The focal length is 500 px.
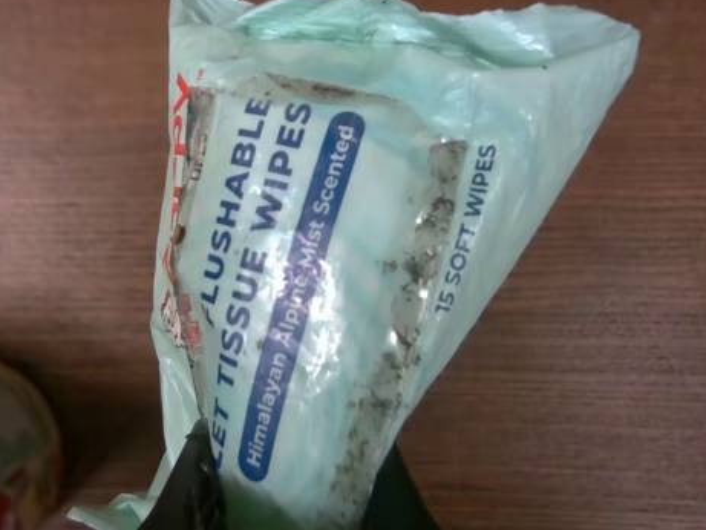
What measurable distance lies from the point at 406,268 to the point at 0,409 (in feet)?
0.415

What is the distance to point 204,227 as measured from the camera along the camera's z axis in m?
0.072

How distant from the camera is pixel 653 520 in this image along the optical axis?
0.560ft

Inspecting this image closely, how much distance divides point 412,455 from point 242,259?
118 millimetres

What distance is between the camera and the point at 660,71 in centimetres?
17.3

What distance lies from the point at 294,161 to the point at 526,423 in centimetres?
13.5

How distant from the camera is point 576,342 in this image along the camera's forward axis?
16.9 centimetres

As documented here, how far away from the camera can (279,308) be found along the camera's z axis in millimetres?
69

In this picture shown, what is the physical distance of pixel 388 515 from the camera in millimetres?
62

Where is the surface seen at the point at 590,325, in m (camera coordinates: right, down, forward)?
(0.077, 0.020, 0.169)

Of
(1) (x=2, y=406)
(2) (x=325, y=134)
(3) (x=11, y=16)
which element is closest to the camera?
(2) (x=325, y=134)

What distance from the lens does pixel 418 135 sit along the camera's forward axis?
7.0 cm

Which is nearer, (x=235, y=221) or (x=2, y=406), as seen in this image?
(x=235, y=221)

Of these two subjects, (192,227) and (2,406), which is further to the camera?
(2,406)

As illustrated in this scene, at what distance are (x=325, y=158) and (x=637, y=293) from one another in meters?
0.143

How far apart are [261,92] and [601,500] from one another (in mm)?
170

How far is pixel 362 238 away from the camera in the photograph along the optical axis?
0.226 feet

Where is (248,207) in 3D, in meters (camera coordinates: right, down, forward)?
(-0.015, -0.008, 0.070)

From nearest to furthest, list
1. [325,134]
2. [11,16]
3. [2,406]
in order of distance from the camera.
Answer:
1. [325,134]
2. [2,406]
3. [11,16]

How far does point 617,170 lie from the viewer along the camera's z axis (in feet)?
0.561

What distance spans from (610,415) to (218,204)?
0.505 feet

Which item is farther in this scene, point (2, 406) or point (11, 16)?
point (11, 16)

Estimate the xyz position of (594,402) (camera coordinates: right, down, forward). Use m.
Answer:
(0.078, 0.045, 0.169)
